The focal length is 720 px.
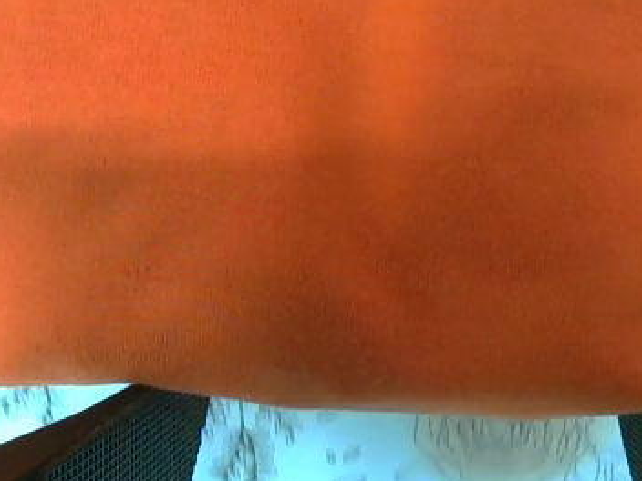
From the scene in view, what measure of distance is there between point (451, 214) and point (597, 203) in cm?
2.4

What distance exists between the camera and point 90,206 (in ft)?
0.388

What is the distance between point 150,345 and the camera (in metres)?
0.124

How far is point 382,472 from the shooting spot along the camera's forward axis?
16.4cm

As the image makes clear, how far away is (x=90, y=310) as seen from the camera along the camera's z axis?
0.123m

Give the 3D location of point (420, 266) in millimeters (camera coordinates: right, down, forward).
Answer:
(17, 4, 119)

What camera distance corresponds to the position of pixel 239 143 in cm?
11.3

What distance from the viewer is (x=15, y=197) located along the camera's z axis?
11.9 centimetres

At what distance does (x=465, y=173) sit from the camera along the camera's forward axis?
0.114 metres

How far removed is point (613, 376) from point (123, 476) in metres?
0.082

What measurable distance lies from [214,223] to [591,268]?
0.063 metres

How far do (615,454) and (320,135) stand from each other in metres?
0.101

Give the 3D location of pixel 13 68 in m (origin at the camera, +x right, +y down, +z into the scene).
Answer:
(-0.045, -0.025, 0.114)

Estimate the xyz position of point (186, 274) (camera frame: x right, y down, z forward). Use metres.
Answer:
(-0.021, 0.006, 0.120)

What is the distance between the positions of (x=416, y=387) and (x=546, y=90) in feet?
0.181

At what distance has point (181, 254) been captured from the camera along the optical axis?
0.119 m

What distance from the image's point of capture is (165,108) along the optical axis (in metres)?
0.112

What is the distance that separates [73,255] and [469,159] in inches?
2.57
